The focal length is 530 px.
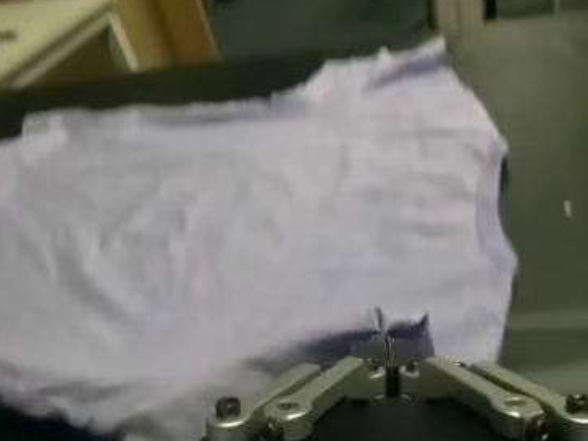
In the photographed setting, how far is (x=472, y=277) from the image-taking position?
33.3cm

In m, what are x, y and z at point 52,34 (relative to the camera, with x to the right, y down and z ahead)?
(-0.488, -0.379, 1.152)

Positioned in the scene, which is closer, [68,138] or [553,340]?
[553,340]

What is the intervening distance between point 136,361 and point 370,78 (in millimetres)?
385

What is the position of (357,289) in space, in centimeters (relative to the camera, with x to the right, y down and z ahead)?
(4.3, 4.6, 35.0)

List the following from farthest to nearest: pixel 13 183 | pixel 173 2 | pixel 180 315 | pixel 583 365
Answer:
pixel 173 2
pixel 13 183
pixel 180 315
pixel 583 365

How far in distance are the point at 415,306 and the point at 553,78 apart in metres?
0.323

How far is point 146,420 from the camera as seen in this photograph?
30.1cm

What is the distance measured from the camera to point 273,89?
638mm

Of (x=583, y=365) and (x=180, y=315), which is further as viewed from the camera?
(x=180, y=315)

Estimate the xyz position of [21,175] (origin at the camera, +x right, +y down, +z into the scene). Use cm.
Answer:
(-27.9, -4.7, 58.9)

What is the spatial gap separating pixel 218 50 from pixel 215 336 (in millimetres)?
3066

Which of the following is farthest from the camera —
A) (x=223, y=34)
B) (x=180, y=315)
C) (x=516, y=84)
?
(x=223, y=34)

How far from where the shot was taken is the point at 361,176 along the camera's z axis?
451 mm

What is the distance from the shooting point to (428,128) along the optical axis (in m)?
0.481

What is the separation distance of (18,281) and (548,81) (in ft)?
1.665

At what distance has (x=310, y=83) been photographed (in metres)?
0.611

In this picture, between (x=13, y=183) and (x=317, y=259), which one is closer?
(x=317, y=259)

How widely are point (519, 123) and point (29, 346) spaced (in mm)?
425

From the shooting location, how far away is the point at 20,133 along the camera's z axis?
718mm

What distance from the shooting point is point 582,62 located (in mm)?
515

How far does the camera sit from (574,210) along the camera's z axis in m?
0.361

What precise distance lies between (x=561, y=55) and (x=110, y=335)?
0.506 metres
